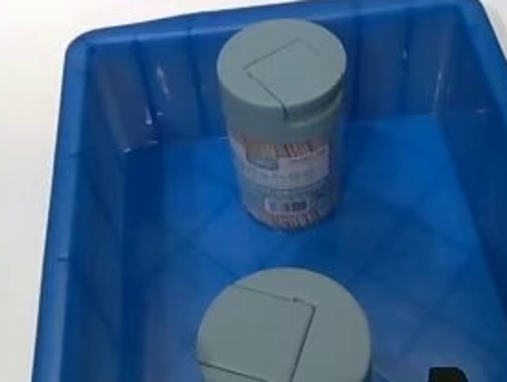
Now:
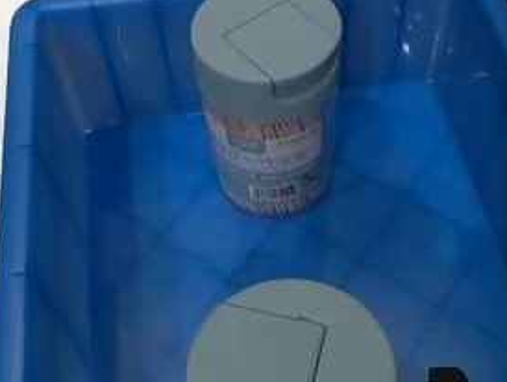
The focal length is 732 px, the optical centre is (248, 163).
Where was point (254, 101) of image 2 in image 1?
[269, 124]
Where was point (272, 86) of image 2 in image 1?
[284, 111]
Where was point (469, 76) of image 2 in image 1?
[464, 111]
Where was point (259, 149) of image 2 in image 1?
[274, 166]
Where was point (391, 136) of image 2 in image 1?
[396, 163]
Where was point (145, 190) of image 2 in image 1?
[175, 202]
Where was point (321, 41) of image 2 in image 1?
[327, 74]
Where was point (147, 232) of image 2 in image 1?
[175, 239]
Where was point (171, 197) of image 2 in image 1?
[197, 209]
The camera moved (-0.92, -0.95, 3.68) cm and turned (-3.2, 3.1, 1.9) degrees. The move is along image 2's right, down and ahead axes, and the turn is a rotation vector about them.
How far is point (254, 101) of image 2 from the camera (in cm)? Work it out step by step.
Match in image 1: (269, 124)
Lens distortion: small
Without the rotation = (269, 124) rotated by (3.2, -3.1, -1.9) degrees = (227, 83)
Parallax in x = 227 − 254 = -27 px
Pixels from centre = 227 − 248 = -21 px
Depth = (focal length × move right − pixels from centre × move ahead) ÷ parallax = (732 × (-0.92) − (-21) × 3.68) ÷ (-27) = (-673.44 − (-77.28)) ÷ (-27) = -596.16 ÷ (-27) = 22.1 cm
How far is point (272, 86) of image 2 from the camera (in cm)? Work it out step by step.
Match in image 1: (284, 111)
Lens distortion: small
Without the rotation = (284, 111) rotated by (3.2, -3.1, -1.9) degrees = (242, 69)
Parallax in x = 242 − 272 = -30 px
Pixels from centre = 242 − 248 = -6 px
Depth = (focal length × move right − pixels from centre × move ahead) ÷ parallax = (732 × (-0.92) − (-6) × 3.68) ÷ (-30) = (-673.44 − (-22.08)) ÷ (-30) = -651.36 ÷ (-30) = 21.7 cm
